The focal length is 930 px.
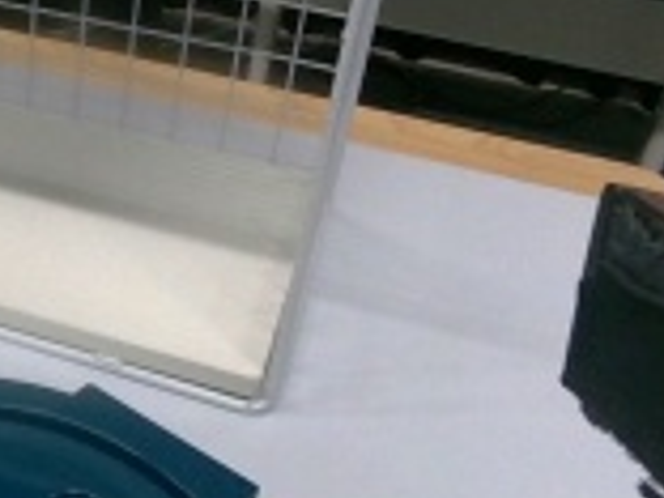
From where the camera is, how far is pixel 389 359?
37.6 centimetres

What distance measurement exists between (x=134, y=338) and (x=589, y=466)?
163 millimetres

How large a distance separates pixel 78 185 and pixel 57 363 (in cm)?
10.6

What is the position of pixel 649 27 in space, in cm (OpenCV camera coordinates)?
(52.1, -38.3, 172.9)

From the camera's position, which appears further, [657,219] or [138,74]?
[138,74]

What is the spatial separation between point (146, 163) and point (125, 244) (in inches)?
2.75

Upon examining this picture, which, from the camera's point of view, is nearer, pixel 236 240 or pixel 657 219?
pixel 657 219

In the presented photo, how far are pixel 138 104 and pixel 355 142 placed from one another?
0.122 metres

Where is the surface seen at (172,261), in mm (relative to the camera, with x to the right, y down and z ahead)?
(-65, 5, 373)

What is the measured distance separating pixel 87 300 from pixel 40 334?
22mm

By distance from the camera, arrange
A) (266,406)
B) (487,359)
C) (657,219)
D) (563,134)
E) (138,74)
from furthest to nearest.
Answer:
(563,134)
(138,74)
(487,359)
(266,406)
(657,219)

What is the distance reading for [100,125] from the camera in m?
0.456

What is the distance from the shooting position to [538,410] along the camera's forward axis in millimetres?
373

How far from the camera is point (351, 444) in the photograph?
0.333m

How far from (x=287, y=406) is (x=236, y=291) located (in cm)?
5.2

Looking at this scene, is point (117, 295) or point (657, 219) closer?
point (657, 219)

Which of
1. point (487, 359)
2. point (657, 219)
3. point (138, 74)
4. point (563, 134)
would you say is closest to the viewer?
point (657, 219)

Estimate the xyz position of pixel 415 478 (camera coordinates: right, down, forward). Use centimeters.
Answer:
(2.4, 7.6, 32.9)

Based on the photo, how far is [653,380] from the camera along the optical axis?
0.088 metres

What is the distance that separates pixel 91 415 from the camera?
215mm

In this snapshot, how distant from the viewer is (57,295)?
34.0 centimetres

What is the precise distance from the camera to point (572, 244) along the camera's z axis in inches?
18.78

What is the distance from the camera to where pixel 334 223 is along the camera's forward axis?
0.450 meters
